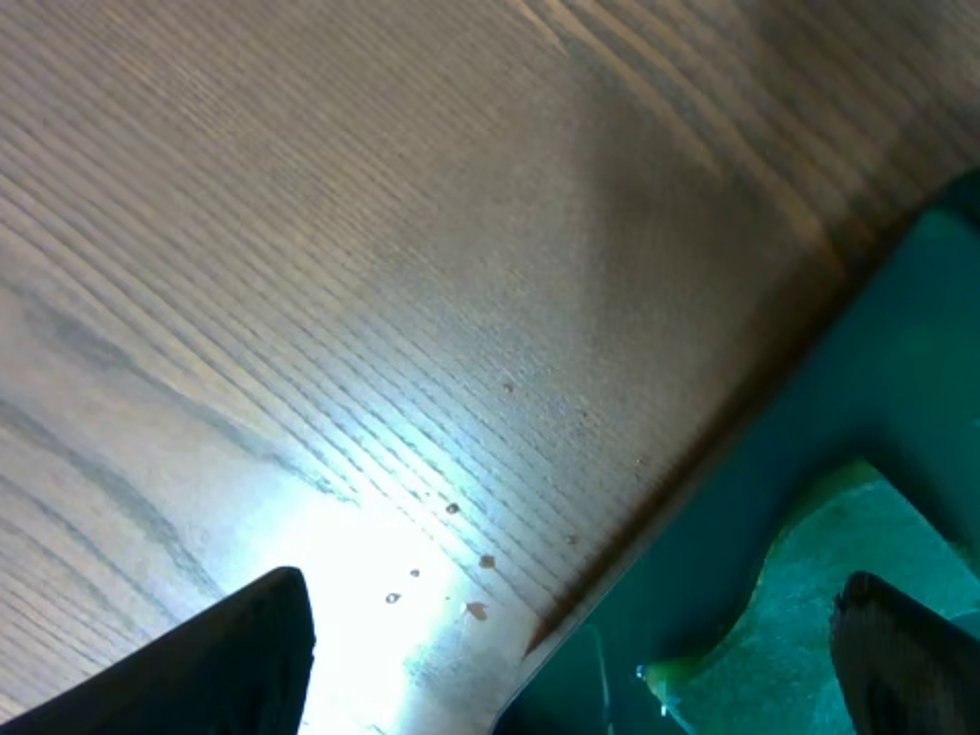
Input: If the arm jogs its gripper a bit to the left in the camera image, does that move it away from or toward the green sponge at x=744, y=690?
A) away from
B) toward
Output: A) away from
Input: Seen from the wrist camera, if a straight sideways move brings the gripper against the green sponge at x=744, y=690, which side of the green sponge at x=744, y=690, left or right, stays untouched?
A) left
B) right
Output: B) right
